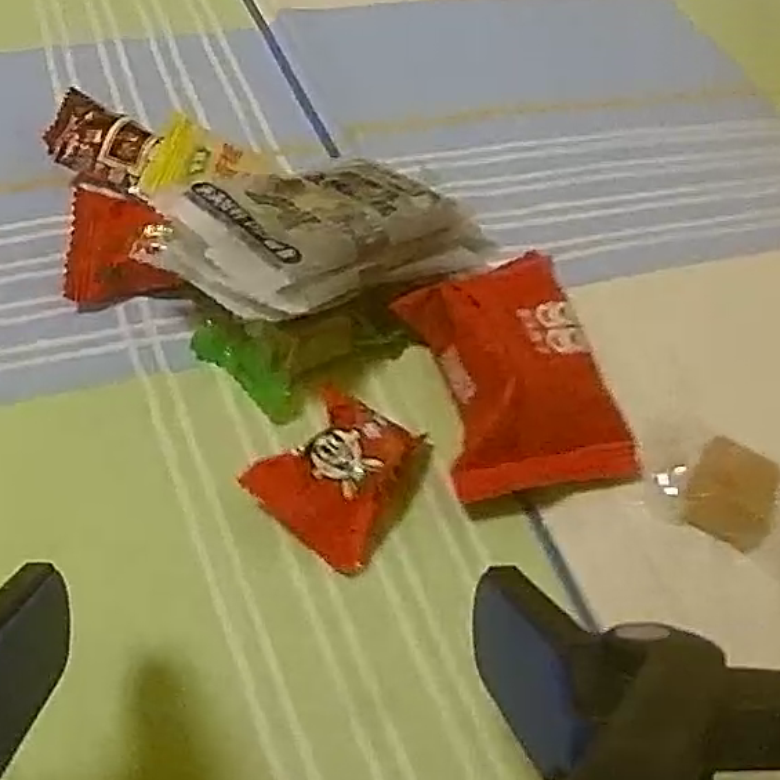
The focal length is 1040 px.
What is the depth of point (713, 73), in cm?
36.4
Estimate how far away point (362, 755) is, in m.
0.19
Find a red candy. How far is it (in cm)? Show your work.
Pixel: (544, 423)
Edge pixels: (478, 274), (552, 487)
Size in the image = √((552 − 478)² + (487 − 274)²) = 225 px
Real size ≈ 5.5 cm
Distance = focal length × real size ÷ size in the image = 1040 × 5.5 ÷ 225 = 25.4 cm
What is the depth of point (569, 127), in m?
0.33
